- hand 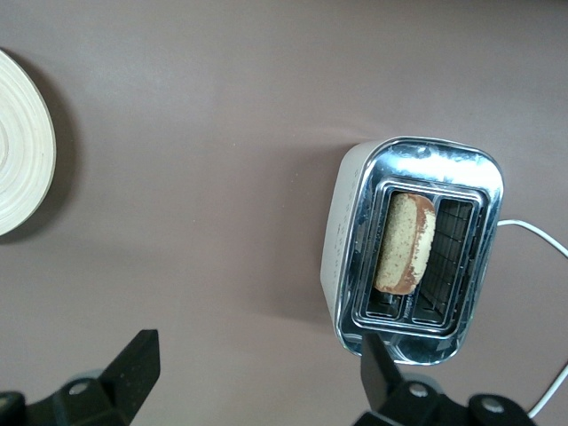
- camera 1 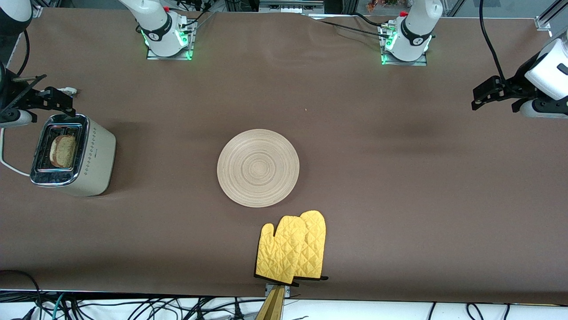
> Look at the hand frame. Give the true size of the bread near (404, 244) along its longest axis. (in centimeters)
10.0
